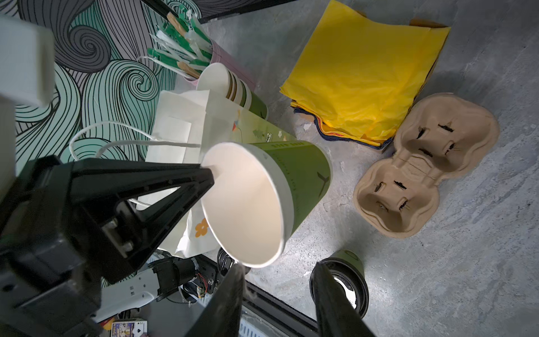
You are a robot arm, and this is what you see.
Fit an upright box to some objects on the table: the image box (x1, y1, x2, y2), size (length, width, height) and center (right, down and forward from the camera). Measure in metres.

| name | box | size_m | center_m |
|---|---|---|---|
| cardboard cup carrier | [353, 93, 499, 238] | [0.210, 0.104, 0.080] | [0.242, 0.001, 0.316] |

